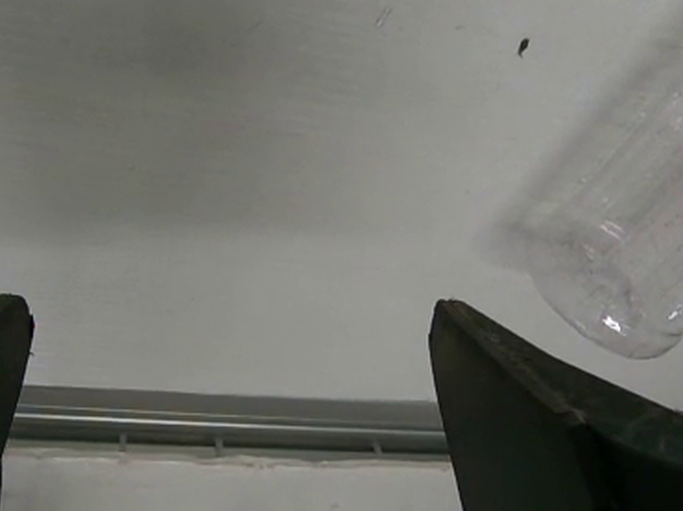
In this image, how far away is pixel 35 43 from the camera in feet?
0.68

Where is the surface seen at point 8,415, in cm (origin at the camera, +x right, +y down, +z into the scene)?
(-6.5, 3.1, 13.5)

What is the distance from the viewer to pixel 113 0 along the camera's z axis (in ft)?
0.67

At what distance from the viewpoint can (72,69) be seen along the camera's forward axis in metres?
0.22

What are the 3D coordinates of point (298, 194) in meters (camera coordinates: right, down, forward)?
(-0.017, -0.023, 0.270)

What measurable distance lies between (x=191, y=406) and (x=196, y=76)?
0.621ft

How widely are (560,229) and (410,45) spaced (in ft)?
0.38

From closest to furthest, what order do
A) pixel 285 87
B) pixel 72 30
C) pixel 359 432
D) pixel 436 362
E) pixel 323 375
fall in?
pixel 436 362 < pixel 72 30 < pixel 285 87 < pixel 323 375 < pixel 359 432

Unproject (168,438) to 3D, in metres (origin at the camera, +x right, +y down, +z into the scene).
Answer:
(-0.091, 0.096, 0.377)

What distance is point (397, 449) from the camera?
1.407 feet

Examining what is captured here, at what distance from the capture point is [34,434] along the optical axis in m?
0.36

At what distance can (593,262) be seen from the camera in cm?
29.9

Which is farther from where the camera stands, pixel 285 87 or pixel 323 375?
pixel 323 375

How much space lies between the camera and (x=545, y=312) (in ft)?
1.16

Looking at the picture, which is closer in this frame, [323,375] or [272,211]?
[272,211]

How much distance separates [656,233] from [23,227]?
0.24 meters

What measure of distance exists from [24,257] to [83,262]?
22 millimetres

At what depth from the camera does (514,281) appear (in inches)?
12.99

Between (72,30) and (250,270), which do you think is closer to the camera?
(72,30)

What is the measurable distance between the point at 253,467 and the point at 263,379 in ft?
0.26

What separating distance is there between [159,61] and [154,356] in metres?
0.15

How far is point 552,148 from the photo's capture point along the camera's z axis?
278mm

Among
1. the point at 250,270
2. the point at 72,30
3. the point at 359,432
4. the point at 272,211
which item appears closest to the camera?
the point at 72,30
